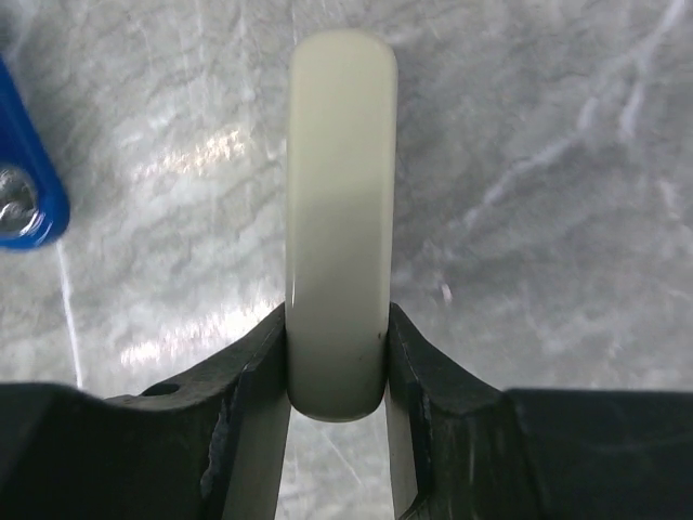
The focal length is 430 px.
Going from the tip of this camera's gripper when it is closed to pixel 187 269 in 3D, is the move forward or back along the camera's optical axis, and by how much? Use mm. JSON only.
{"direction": "forward", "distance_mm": 21}

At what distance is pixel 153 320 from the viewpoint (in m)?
0.176

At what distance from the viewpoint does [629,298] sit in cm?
17.3

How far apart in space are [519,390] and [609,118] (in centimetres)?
15.6

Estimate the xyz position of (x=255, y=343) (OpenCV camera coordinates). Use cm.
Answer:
(-2.4, 2.1, 10.1)

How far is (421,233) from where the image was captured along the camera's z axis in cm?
16.6

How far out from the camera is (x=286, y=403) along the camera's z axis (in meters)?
0.122

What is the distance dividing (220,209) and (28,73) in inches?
3.16

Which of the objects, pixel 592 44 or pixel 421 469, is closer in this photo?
pixel 421 469

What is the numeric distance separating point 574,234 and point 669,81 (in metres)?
0.062

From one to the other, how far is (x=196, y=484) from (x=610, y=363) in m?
0.180

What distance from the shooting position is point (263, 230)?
16.5 cm

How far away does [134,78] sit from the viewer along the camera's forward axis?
0.491 feet

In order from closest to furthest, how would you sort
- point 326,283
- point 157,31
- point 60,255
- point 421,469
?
point 421,469, point 326,283, point 157,31, point 60,255

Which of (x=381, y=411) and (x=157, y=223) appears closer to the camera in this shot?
(x=157, y=223)

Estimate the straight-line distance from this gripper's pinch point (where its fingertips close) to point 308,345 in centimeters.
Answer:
3.5

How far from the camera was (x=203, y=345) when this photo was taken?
179 mm

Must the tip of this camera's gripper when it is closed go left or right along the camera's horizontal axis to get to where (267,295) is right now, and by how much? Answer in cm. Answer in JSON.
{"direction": "left", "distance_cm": 3.0}

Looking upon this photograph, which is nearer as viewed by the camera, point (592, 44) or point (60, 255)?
point (592, 44)

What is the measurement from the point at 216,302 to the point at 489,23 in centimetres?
14.6

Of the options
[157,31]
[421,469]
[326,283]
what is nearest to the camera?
[421,469]

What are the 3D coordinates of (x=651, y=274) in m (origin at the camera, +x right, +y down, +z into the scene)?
(0.120, 0.007, 0.170)

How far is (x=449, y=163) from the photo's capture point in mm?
158

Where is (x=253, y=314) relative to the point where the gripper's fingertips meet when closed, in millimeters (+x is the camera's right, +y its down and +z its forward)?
(-36, 5, 26)

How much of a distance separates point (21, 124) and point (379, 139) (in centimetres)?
13.3

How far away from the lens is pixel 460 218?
16.4 cm

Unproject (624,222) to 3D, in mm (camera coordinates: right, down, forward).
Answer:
(105, -14, 164)
